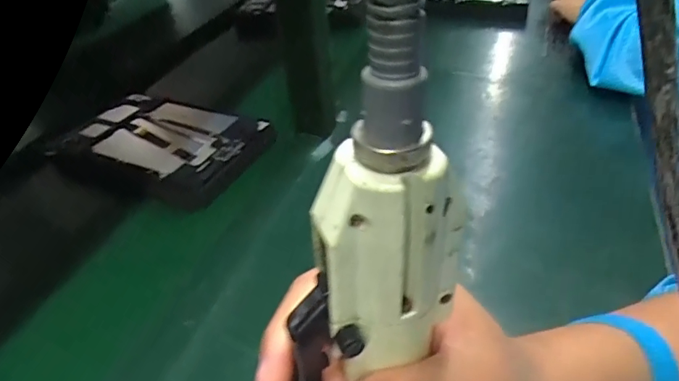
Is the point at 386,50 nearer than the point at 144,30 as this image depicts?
Yes

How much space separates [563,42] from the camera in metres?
0.700

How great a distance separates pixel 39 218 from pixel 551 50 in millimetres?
799

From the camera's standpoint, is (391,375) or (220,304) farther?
(220,304)

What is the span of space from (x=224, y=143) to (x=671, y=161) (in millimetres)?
462

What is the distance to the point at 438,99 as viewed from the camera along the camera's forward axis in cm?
62.0

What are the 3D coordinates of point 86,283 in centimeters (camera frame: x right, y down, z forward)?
(-28.5, 10.5, 53.3)

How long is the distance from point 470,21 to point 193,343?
68.8cm

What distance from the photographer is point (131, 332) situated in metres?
0.537

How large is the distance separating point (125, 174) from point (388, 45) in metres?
0.504

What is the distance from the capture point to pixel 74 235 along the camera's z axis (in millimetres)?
712

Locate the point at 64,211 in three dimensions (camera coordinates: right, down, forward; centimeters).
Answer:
(-40.7, 3.2, 69.9)

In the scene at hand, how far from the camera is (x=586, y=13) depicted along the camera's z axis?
0.644 m

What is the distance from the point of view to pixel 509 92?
24.89 inches

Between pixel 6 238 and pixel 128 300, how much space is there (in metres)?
0.303

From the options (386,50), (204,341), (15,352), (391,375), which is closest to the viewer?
(386,50)

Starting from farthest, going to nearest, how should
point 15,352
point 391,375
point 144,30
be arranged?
point 144,30, point 15,352, point 391,375

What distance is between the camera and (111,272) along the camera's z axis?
0.535 meters

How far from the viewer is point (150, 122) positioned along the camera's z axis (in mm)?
602

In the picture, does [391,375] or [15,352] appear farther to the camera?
[15,352]

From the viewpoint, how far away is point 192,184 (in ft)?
1.634

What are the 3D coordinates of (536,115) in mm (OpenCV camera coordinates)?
(245, -93, 585)

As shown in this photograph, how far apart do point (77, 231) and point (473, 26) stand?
2.353 feet
